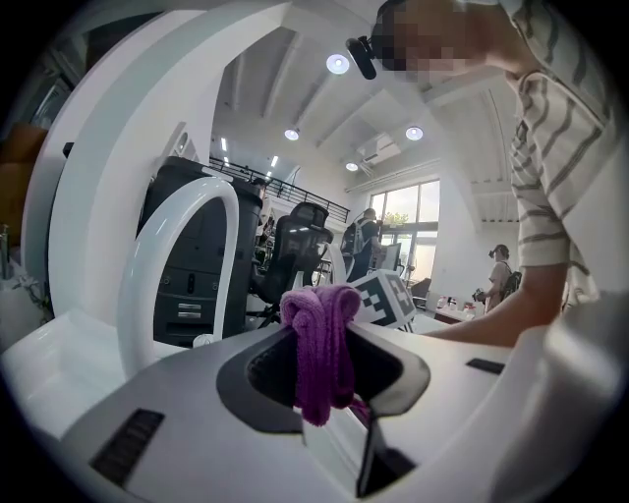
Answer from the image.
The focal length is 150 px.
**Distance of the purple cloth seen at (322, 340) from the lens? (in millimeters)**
85 mm.

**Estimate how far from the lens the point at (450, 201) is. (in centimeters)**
321.2 cm.

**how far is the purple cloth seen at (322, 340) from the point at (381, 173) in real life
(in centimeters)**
659.4 cm.

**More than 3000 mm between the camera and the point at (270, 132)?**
Yes.

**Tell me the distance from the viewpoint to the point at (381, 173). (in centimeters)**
529.1 cm.

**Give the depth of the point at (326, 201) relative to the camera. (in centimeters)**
660.6 cm.

